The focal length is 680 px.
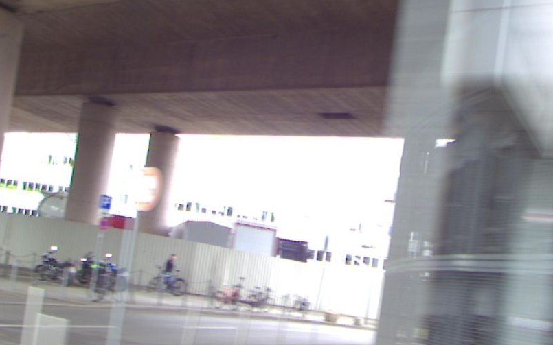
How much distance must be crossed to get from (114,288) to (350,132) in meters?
14.5

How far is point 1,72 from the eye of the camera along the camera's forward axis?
74.8ft

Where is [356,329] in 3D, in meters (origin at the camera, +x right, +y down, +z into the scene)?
(3.79, 7.24, 31.85)

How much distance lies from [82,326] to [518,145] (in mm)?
12984

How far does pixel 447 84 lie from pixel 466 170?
879 centimetres

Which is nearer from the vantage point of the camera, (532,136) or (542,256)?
(532,136)

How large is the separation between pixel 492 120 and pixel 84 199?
3243cm

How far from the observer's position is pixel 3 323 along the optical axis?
13240 millimetres

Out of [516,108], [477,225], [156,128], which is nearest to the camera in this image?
[516,108]

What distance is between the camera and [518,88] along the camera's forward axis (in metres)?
2.92

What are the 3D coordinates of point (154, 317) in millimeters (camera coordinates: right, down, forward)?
(-3781, 4318, 20554)

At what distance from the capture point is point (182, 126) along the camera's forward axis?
123ft

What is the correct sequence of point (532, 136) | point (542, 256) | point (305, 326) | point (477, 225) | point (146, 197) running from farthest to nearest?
point (305, 326) → point (477, 225) → point (146, 197) → point (542, 256) → point (532, 136)

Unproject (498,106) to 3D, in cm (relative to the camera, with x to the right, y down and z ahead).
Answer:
(99, -28, 310)

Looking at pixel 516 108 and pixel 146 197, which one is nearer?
pixel 516 108

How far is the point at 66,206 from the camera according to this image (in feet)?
118

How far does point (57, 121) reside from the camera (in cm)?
4272

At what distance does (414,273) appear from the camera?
2481 millimetres

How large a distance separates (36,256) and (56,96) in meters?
10.8

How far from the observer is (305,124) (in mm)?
32428

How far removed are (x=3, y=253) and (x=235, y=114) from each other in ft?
43.3

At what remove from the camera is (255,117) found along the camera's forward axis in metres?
32.9

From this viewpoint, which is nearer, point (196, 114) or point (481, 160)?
point (481, 160)
